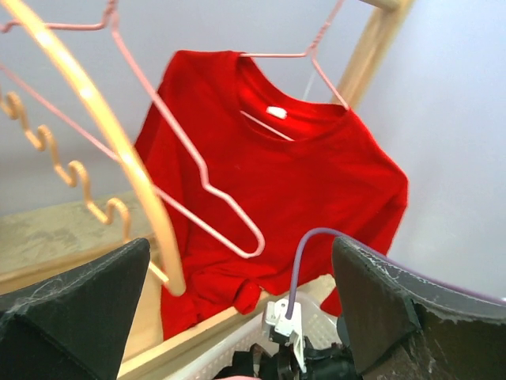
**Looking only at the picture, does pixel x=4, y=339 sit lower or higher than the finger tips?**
lower

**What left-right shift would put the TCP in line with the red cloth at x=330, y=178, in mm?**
right 118

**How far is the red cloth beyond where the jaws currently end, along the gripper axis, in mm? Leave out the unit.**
238

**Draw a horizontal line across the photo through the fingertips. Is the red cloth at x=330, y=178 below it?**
no

